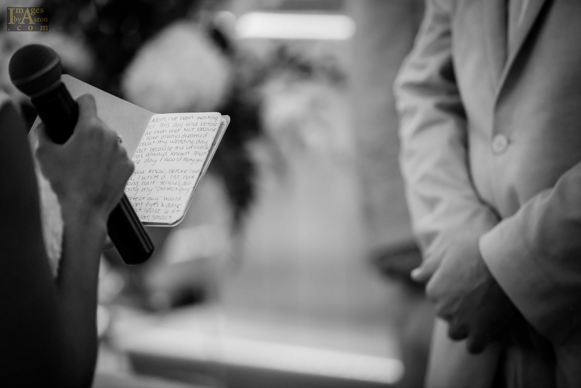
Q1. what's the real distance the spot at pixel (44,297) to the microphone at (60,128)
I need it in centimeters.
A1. approx. 16.7cm

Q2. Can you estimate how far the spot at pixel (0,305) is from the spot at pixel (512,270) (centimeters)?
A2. approx. 55.4cm

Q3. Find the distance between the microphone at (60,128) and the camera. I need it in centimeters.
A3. approx. 59.5cm

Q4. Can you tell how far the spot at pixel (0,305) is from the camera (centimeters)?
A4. approx. 52.6cm

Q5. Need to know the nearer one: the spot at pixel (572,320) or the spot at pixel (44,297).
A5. the spot at pixel (44,297)

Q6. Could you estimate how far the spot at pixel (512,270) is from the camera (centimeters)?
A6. approx. 72.4cm

